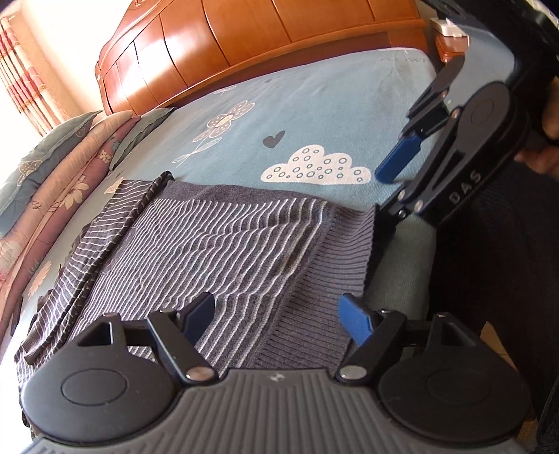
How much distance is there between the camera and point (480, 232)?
0.163m

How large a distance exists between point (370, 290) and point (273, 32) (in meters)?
0.781

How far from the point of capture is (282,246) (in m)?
0.219

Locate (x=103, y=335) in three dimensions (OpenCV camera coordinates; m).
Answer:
(-0.067, 0.039, 0.079)

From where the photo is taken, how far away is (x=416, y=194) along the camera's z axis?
0.131 meters

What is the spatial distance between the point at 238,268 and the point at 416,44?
0.674 meters

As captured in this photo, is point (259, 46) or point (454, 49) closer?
point (454, 49)

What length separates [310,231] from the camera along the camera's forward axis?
21.9 centimetres

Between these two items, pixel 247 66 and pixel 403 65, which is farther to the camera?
pixel 247 66

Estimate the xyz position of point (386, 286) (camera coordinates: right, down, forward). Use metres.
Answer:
(0.075, 0.035, 0.165)

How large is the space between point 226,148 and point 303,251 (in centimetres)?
28.8

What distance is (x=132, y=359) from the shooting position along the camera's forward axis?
2.37 inches

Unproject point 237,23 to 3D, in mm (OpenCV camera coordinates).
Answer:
(-126, -676, 619)

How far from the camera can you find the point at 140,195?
17.46 inches

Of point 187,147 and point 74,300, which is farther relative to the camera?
point 187,147

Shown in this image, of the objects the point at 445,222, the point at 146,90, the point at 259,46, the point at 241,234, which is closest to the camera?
the point at 445,222

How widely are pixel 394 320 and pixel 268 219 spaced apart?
6.70 inches

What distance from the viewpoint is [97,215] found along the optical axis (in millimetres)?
507

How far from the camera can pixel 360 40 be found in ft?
1.693

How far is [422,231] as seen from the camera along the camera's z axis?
0.182 metres

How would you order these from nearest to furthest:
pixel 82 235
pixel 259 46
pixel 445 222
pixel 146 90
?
pixel 445 222 < pixel 82 235 < pixel 259 46 < pixel 146 90

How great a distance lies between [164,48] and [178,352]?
1195 millimetres

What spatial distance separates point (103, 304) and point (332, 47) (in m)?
0.774
